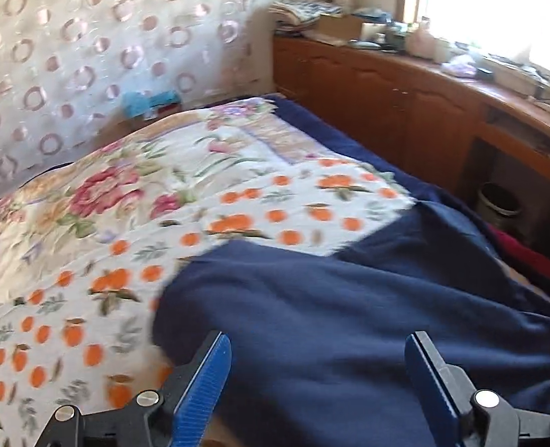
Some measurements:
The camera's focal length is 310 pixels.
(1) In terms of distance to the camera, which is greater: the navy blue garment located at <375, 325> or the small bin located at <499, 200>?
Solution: Depth comparison of the navy blue garment located at <375, 325> and the small bin located at <499, 200>: the farther is the small bin.
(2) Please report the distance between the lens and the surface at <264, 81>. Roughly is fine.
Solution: Looking through the camera, the surface at <264, 81> is about 1981mm away.
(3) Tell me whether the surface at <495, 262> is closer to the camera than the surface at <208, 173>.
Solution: yes
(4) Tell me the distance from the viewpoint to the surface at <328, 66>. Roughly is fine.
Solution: Relative to the camera, the surface at <328, 66> sits at a depth of 1535mm.
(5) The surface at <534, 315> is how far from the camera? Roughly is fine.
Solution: The range from the camera to the surface at <534, 315> is 181mm.
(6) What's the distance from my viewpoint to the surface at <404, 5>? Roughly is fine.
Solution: From the viewpoint of this photo, the surface at <404, 5> is 1335mm away.
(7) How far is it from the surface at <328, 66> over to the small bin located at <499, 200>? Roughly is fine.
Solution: The surface at <328, 66> and the small bin located at <499, 200> sit about 1126mm from each other.
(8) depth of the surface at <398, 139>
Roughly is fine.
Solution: The surface at <398, 139> has a depth from the camera of 1339mm.
